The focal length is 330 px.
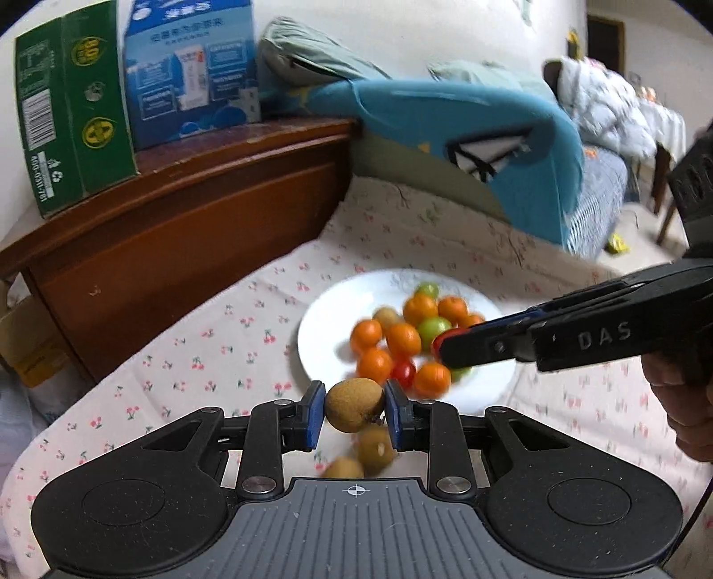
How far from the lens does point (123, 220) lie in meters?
0.27

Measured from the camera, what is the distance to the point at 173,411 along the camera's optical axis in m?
0.25

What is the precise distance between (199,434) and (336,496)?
0.04m

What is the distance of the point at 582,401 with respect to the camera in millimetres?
245

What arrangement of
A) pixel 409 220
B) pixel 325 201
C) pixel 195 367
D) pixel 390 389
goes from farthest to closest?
1. pixel 325 201
2. pixel 409 220
3. pixel 195 367
4. pixel 390 389

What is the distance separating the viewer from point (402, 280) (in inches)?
14.93

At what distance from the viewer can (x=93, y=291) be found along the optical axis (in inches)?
11.00

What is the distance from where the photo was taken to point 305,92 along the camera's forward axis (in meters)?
0.49

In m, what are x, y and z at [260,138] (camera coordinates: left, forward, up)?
(0.110, 0.336, 0.194)

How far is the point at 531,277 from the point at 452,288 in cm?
10.0

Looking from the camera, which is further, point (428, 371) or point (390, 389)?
point (428, 371)

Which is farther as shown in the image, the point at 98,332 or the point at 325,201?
the point at 325,201

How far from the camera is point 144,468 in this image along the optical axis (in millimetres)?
56

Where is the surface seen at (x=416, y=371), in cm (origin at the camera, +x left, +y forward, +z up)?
(-4.9, 26.7, -5.2)

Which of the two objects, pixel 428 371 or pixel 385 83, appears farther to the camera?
pixel 385 83

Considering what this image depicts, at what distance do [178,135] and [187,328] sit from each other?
378mm

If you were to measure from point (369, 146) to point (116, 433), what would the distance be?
1.544 ft

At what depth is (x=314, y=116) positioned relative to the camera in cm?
47.1

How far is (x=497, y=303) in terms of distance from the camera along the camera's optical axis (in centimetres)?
36.3

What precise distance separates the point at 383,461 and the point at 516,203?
0.29 metres

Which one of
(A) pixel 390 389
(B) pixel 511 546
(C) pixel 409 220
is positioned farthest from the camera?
(C) pixel 409 220

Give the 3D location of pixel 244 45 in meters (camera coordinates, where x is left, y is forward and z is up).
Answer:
(0.190, 0.409, 0.444)

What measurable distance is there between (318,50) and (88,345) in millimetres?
536
